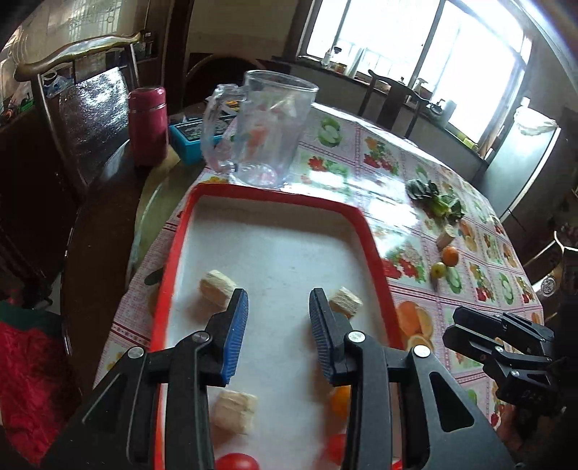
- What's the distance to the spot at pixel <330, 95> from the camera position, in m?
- around 1.279 meters
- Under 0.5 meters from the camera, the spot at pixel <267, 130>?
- yes
